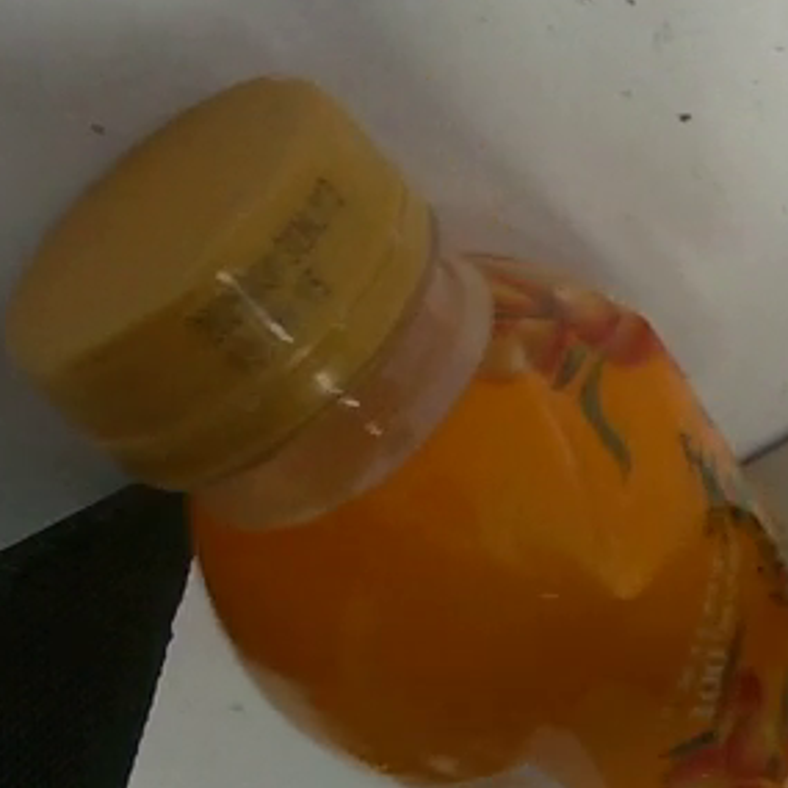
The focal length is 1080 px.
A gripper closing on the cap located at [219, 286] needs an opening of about 3.7cm.
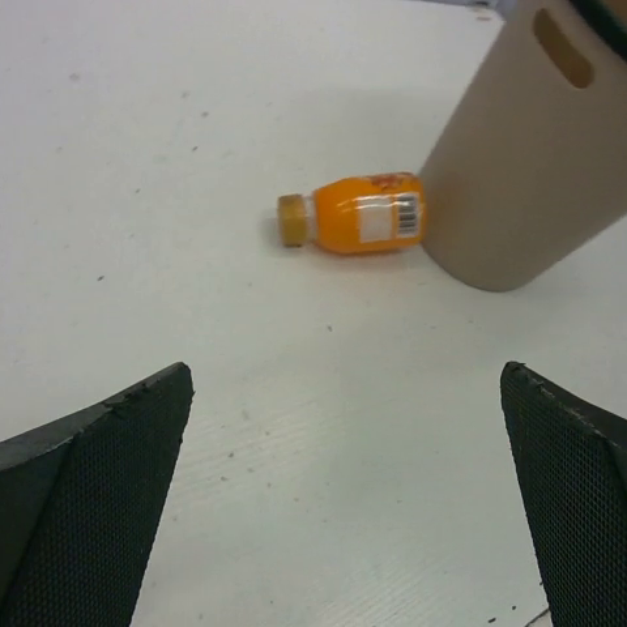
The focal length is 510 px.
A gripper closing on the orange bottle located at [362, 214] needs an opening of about 6.0cm.
